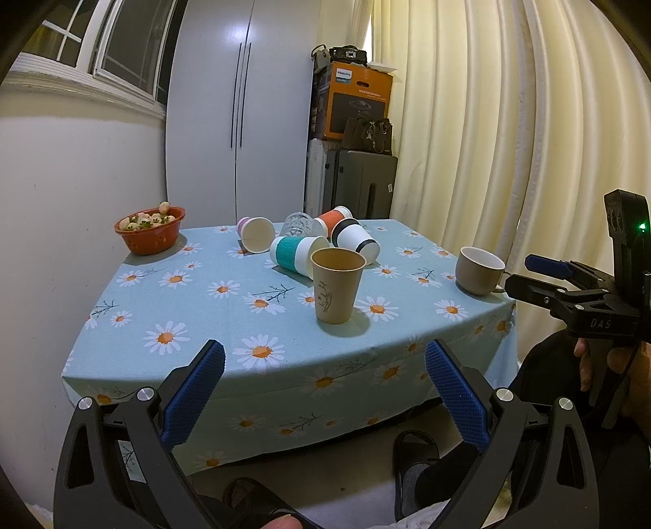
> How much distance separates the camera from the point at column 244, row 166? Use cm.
approximately 155.9 cm
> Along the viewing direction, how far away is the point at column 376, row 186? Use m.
approximately 1.405 m
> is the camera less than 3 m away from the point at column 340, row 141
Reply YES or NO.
YES
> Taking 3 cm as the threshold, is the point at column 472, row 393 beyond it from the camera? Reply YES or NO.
YES
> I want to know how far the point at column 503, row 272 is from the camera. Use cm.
approximately 39.7 cm
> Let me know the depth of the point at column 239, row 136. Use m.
approximately 1.446 m
